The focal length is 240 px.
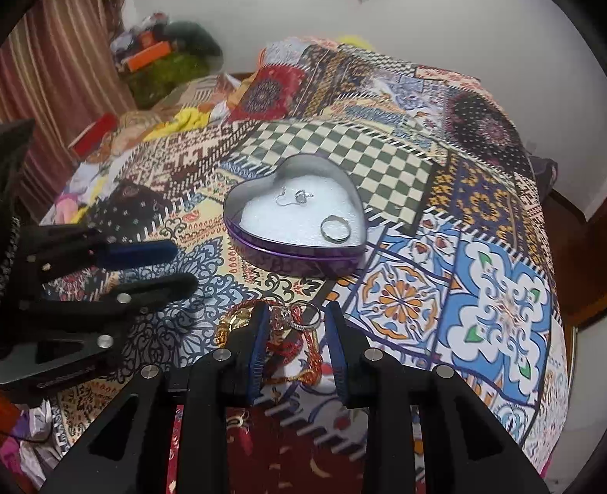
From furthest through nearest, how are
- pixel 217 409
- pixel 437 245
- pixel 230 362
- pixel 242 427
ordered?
pixel 437 245, pixel 242 427, pixel 230 362, pixel 217 409

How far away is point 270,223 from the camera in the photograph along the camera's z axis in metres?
0.161

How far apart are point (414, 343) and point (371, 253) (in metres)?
0.076

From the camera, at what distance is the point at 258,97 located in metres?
0.506

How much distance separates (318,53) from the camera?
1.544 ft

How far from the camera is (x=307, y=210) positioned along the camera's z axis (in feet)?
0.569

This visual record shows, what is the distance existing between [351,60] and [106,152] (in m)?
0.893

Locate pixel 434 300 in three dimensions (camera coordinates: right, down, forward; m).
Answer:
(0.096, 0.038, 0.152)

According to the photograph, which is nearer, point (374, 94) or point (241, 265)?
point (241, 265)

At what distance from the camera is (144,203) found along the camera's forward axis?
212mm

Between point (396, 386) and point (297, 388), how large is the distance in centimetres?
7.1

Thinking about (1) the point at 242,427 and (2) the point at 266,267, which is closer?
(1) the point at 242,427

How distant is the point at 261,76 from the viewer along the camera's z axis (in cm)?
50.4

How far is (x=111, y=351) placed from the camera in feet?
0.227

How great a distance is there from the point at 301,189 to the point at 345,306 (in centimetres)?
9.4

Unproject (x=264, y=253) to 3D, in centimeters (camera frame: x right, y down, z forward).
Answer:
(-2.4, 0.4, 14.8)

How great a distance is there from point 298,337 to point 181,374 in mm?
80

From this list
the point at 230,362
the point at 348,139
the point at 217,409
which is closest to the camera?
the point at 217,409

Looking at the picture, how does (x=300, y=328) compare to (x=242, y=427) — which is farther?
(x=300, y=328)

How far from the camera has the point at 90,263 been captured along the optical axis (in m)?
0.105

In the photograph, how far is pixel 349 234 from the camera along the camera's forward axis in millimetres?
162

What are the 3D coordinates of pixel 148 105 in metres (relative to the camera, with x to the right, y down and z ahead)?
(-1.103, -1.031, 1.225)

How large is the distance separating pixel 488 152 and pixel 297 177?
19.00 inches
